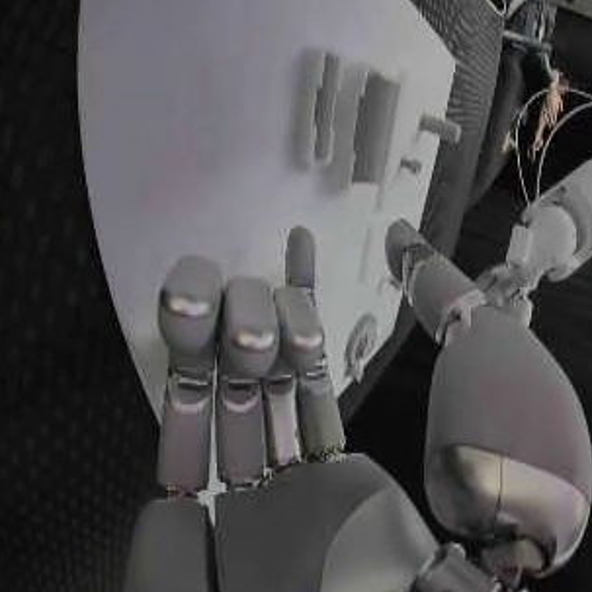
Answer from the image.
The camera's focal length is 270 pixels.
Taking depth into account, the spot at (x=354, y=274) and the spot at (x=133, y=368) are 203 mm apart.
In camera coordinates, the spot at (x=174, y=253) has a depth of 122 mm.
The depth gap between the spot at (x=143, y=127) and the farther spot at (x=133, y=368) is 39 mm.
